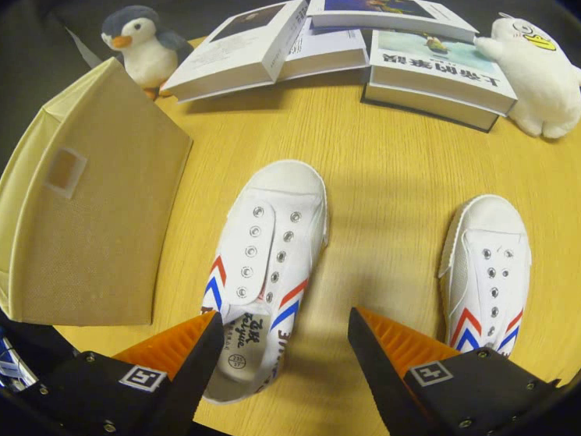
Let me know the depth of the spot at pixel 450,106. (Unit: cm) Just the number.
21.9
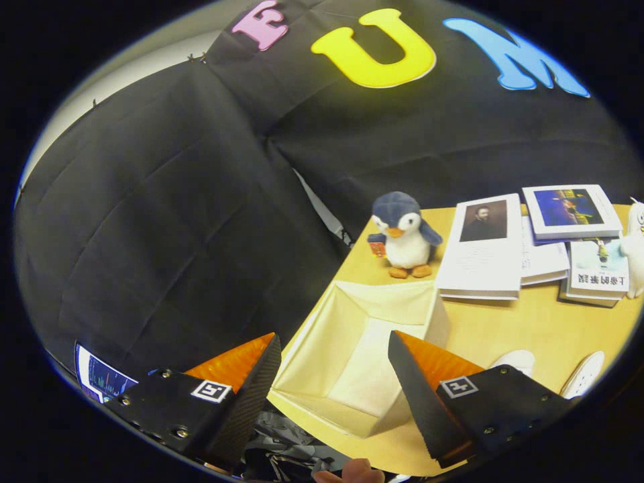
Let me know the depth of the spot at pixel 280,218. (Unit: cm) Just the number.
94.4
